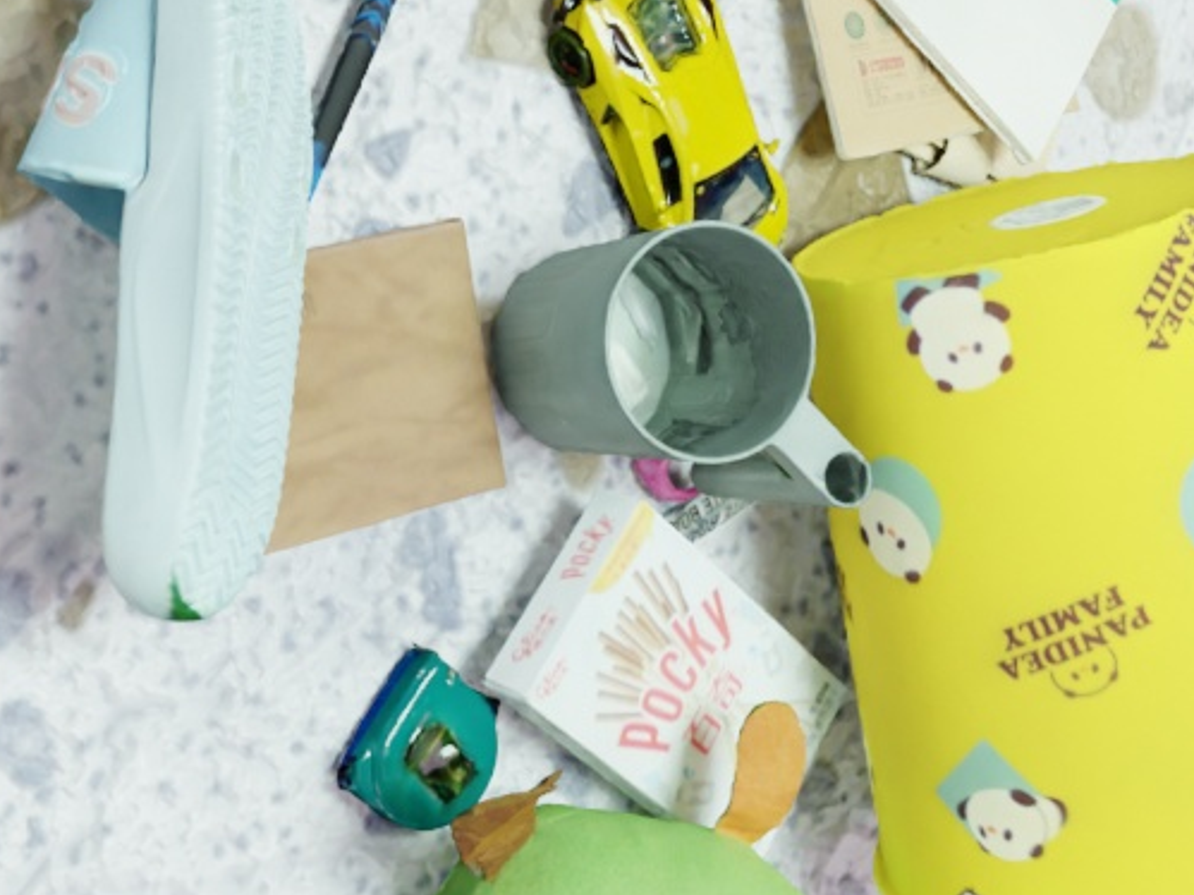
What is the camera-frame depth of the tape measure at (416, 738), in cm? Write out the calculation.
Opposite edges: (464, 680), (379, 818)
Physical size across the line of sight ~ 5.8 cm
Apparent size = sqrt((464 - 379)**2 + (818 - 680)**2) = 162 px
Focal length ~ 2200 px
Distance from the camera = focal length * physical size / apparent size = 2200 * 5.8 / 162 = 78.8 cm
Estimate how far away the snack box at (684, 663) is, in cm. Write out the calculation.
Opposite edges: (538, 584), (802, 786)
Physical size across the line of sight ~ 12.8 cm
Apparent size = sqrt((802 - 538)**2 + (786 - 584)**2) = 332 px
Distance from the camera = focal length * physical size / apparent size = 2200 * 12.8 / 332 = 84.8 cm
